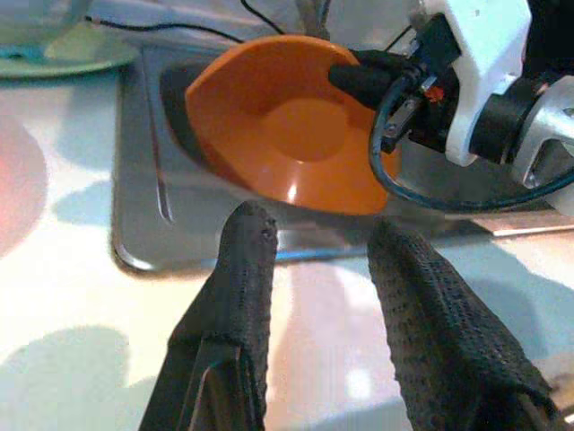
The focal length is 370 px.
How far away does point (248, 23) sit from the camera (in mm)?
506

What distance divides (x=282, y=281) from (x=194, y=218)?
52 mm

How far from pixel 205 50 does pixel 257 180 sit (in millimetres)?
261

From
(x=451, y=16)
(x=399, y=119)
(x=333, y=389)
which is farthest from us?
(x=399, y=119)

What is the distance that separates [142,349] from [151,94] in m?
0.240

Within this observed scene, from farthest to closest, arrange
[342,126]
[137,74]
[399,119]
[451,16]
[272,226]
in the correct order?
[137,74], [342,126], [399,119], [451,16], [272,226]

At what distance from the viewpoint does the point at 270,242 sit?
0.091 metres

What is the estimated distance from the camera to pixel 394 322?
81 mm

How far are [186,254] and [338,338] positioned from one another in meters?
0.070

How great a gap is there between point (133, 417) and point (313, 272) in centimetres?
8.9

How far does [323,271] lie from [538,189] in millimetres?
120

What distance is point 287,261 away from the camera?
166 millimetres

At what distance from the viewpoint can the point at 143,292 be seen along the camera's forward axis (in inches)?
5.33

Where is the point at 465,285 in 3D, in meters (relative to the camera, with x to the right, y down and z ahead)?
(0.036, 0.013, 0.071)

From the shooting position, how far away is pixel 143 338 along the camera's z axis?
0.122m

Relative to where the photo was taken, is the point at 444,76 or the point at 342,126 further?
the point at 342,126

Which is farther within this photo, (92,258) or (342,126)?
(342,126)

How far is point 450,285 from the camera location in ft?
0.225

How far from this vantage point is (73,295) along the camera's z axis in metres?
0.129

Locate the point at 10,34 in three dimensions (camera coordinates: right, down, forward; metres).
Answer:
(-0.205, -0.141, 0.264)

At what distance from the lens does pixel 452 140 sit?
7.67 inches

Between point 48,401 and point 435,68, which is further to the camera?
point 435,68

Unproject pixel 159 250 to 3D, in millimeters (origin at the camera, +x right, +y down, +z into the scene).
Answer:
(-52, 12, 147)
